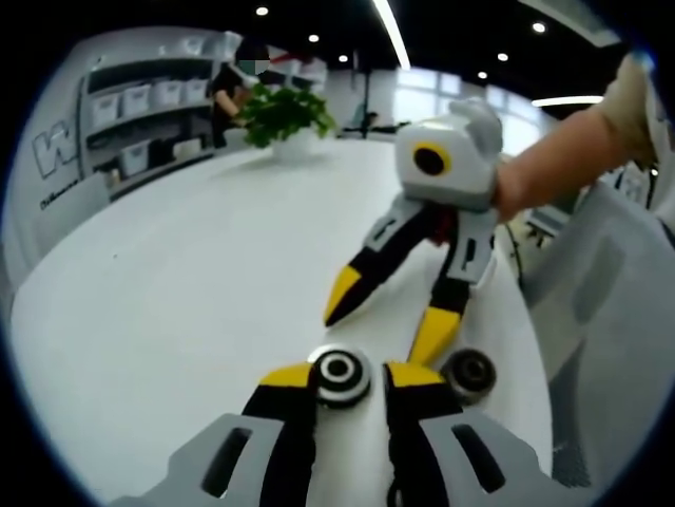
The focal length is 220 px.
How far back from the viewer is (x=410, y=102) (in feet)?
12.632

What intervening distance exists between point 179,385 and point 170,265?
175 mm

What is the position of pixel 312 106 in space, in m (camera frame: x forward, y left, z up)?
(0.586, 0.105, 0.484)

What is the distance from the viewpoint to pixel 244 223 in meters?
0.322

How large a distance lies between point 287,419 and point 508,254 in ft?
7.510

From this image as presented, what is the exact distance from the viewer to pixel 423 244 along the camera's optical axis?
0.966 feet

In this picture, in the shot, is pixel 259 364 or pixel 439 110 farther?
pixel 439 110

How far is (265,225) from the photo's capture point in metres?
0.319

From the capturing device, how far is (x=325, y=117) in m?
0.643

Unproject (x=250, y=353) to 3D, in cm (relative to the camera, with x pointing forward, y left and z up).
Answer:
(14.9, 7.3, -7.1)

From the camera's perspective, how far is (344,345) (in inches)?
5.63

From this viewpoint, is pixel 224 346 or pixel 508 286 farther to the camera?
pixel 508 286

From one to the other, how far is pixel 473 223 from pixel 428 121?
79mm

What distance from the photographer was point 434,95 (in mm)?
3607

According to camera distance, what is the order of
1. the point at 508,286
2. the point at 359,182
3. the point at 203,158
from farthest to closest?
the point at 203,158 → the point at 359,182 → the point at 508,286

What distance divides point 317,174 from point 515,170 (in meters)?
0.497

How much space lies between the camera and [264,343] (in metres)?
0.158
